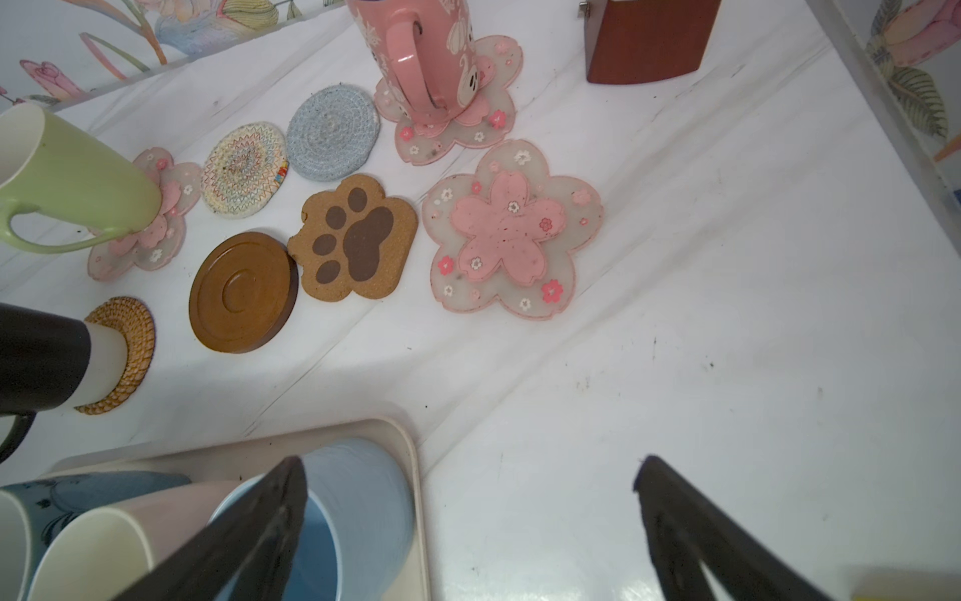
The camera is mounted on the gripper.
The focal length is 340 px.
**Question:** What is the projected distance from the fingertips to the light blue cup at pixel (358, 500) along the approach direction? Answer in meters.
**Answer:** Approximately 0.063 m.

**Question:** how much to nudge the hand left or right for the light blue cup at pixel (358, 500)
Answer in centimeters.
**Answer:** 6.3 cm left.

